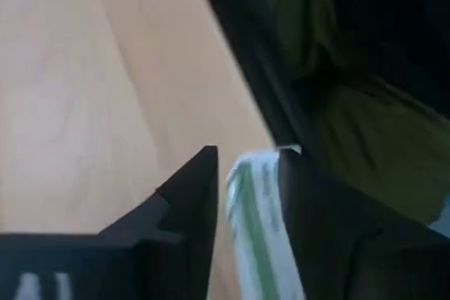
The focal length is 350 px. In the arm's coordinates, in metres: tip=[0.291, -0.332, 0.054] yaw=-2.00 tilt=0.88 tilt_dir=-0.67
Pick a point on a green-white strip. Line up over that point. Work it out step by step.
Green-white strip: pixel (255, 225)
Spot straight below the gripper: (209, 209)
Error right in the picture: about 0.021 m
Error up in the picture: about -0.006 m
Picture right, in the arm's axes = (cos(yaw), sin(yaw)) = (cos(-2.00), sin(-2.00)) = (-0.416, -0.909)
Picture up, in the arm's axes = (-sin(yaw), cos(yaw)) = (0.909, -0.416)
Move = error right * picture right + error up * picture up = 0.021 * (-0.416, -0.909) + (-0.006) * (0.909, -0.416) = (-0.014, -0.017) m
Goal = tip + move = (0.291, -0.332) + (-0.014, -0.017) = (0.277, -0.349) m
Distance to move = sqrt((-0.014)^2 + (-0.017)^2) = 0.022 m
Lined up to begin with (within 0.02 m)? 0.022 >= 0.02, so no
